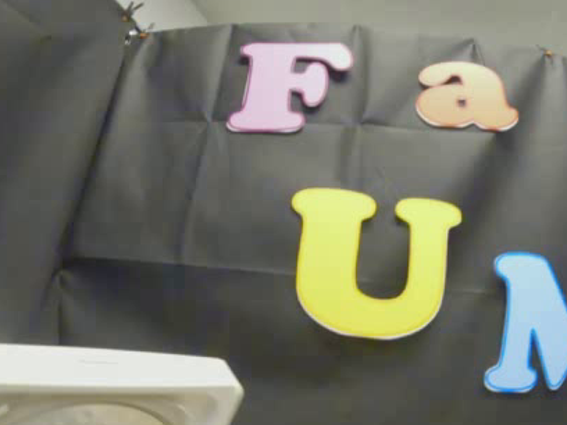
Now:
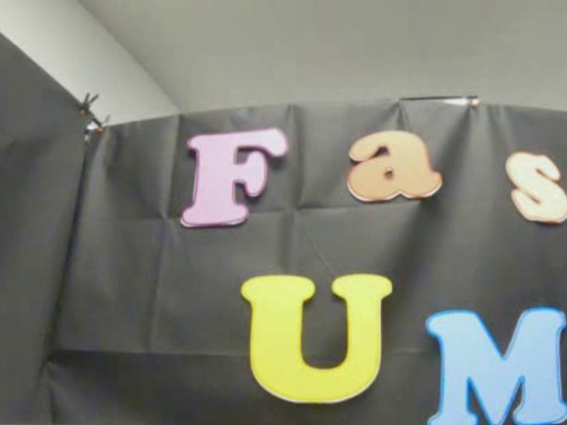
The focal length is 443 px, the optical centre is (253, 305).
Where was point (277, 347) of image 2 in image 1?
[328, 269]
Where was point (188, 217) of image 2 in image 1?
[236, 121]
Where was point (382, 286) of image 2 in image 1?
[451, 215]
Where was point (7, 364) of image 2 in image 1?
[14, 269]
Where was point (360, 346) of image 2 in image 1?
[422, 278]
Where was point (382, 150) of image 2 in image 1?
[455, 79]
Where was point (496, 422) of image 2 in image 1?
[554, 383]
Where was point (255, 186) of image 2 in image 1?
[313, 97]
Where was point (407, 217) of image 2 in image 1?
[479, 148]
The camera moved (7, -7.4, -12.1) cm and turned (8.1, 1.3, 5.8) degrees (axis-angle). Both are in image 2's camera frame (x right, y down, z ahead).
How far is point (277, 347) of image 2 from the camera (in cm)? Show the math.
Match in image 1: (328, 269)
Lens distortion: too large to triangulate
Estimated depth ≈ 97.4 cm
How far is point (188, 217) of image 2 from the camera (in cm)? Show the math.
Match in image 1: (236, 121)
Lens distortion: too large to triangulate
Estimated depth ≈ 115.7 cm
